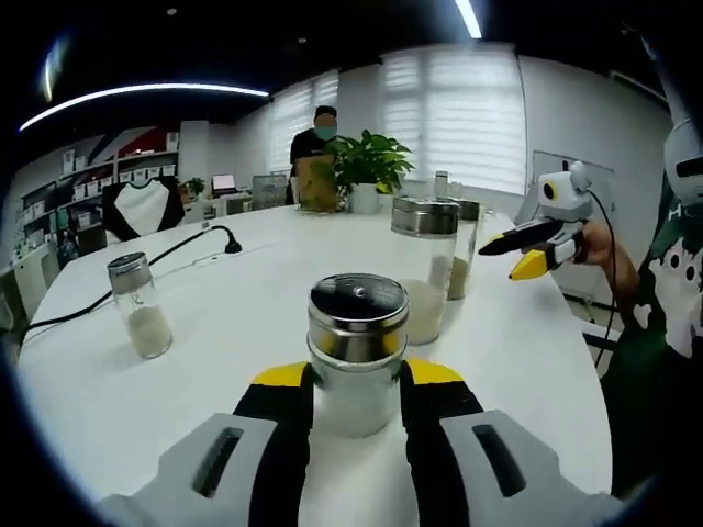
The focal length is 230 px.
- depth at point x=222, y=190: 8.6 ft
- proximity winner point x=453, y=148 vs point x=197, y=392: point x=197, y=392
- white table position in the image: x=220, y=329
